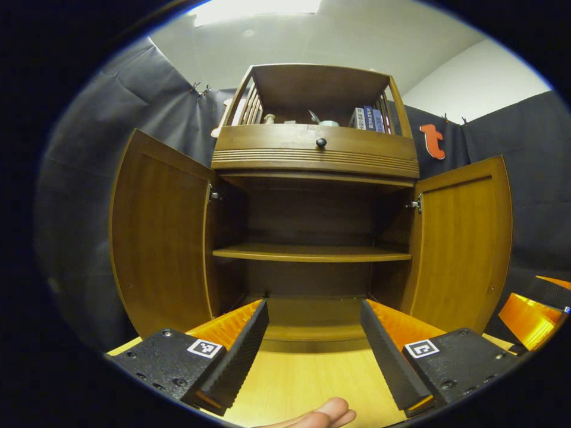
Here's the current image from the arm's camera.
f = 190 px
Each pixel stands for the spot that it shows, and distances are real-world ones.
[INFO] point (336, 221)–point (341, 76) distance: 717 millimeters
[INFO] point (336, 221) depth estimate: 788 millimeters
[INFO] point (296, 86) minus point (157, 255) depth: 395 millimeters
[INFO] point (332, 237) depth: 791 millimeters
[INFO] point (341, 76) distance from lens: 555 millimeters
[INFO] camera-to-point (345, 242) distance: 783 millimeters
